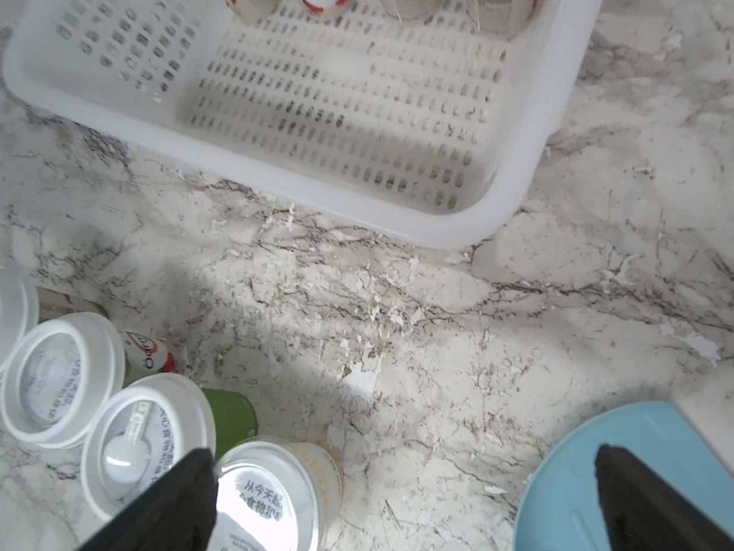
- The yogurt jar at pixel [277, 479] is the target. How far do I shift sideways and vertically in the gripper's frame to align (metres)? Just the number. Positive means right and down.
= [-0.061, 0.098]
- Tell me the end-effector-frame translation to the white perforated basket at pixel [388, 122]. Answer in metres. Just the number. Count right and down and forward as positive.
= [-0.009, -0.033, 0.248]
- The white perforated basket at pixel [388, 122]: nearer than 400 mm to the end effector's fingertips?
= yes
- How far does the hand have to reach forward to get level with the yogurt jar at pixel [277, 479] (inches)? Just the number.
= 2.7
